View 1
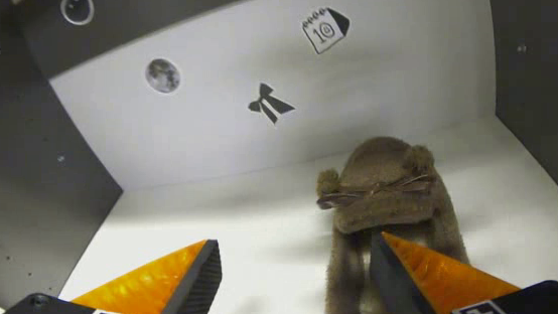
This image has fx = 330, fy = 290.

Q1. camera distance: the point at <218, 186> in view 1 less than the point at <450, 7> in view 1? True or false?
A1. false

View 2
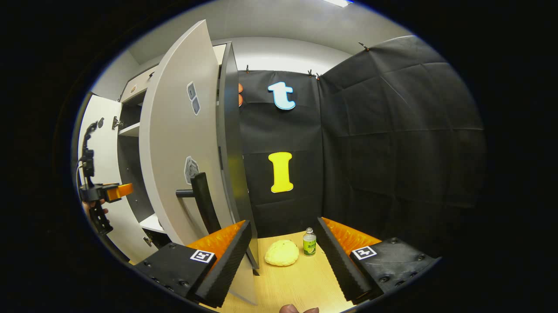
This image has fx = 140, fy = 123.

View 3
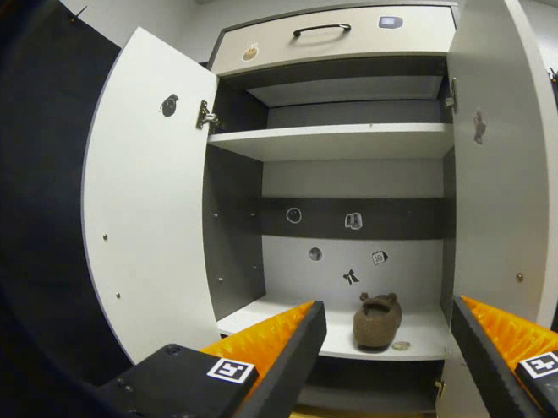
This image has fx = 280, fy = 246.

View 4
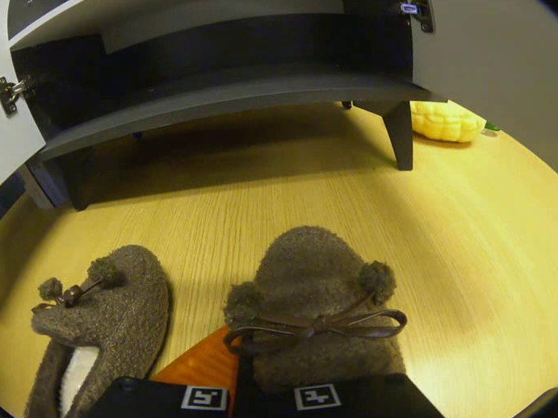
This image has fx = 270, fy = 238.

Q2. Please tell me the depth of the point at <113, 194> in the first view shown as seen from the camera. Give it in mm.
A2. Its depth is about 419 millimeters.

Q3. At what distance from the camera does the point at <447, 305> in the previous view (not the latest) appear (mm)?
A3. Around 493 millimeters.

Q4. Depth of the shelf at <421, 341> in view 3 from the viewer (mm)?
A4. Roughly 421 millimeters from the viewpoint.

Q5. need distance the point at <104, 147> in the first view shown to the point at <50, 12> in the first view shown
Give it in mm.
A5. I'd say 209 millimeters.

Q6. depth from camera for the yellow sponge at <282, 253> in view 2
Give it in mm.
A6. That's 551 millimeters.

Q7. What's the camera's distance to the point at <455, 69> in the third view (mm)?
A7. I'd estimate 292 millimeters.

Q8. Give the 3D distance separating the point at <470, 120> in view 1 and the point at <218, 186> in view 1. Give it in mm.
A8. Approximately 309 millimeters.

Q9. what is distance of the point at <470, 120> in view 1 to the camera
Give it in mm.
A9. Maybe 322 millimeters.

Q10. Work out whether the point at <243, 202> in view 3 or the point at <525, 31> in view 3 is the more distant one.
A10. The farther one is the point at <243, 202> in view 3.

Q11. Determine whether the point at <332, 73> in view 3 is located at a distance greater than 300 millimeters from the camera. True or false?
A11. true

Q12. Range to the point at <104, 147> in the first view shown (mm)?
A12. 388 millimeters from the camera.

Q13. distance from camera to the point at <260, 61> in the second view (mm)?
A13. 946 millimeters or so.

